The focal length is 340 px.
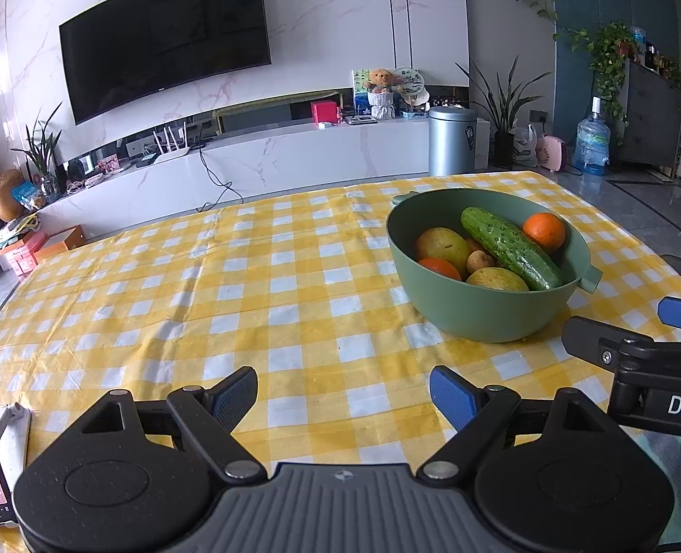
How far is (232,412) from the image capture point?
112mm

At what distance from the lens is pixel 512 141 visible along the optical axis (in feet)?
5.875

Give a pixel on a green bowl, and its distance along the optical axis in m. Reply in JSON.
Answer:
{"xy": [482, 314], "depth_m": 0.234}

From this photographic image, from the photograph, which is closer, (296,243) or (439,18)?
(296,243)

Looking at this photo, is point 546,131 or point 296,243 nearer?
point 296,243

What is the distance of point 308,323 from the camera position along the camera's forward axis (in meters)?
0.321

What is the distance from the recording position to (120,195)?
1.548 metres

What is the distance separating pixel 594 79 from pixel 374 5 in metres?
1.801

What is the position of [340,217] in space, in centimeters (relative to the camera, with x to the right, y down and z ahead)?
(0.1, -8.9, 50.3)

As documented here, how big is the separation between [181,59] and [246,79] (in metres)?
0.394

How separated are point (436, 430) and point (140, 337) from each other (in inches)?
12.22

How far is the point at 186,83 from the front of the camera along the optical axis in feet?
4.967

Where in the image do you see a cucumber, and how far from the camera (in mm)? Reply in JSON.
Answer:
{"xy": [509, 247], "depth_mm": 281}

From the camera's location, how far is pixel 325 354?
287 mm

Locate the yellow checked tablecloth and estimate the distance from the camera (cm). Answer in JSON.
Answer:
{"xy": [251, 296], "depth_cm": 36.4}

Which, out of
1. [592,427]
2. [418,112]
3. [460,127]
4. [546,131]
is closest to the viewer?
[592,427]

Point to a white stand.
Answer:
[2,460]

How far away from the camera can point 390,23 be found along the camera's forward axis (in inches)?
59.72

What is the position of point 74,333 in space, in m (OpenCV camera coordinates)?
(-0.344, 0.069, 0.333)

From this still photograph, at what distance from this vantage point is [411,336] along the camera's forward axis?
0.295 metres

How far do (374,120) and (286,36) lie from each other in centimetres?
69.5
